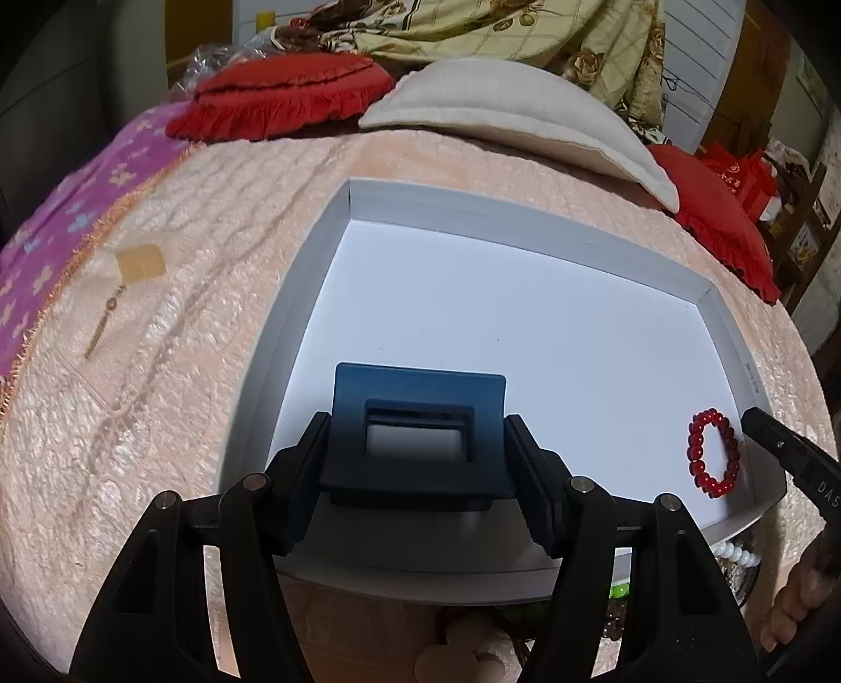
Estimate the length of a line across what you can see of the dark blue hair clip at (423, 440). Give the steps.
Actual size ≈ 5.8 cm
Edges: (328, 433), (503, 447)
Size in pixels = √((503 - 328)² + (447 - 433)²) = 176 px
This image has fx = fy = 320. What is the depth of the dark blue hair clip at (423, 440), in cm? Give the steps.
Distance from the camera = focal length · actual size / size in pixels = 320 · 5.8 / 176 = 10.5 cm
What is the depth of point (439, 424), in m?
0.11
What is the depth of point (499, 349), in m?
0.16
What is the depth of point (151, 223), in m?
0.20
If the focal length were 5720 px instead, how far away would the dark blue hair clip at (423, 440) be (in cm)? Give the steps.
Distance from the camera = focal length · actual size / size in pixels = 5720 · 5.8 / 176 = 188.5 cm
